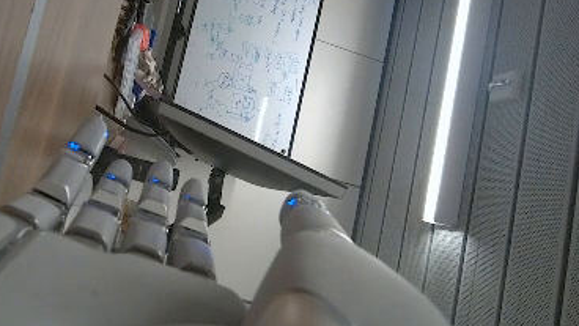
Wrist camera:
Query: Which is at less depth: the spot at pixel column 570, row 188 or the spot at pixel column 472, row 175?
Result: the spot at pixel column 570, row 188
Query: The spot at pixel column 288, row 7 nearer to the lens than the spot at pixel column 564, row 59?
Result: no
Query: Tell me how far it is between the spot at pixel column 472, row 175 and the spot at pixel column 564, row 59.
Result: 0.53 meters
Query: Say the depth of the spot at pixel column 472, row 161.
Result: 1.92 meters
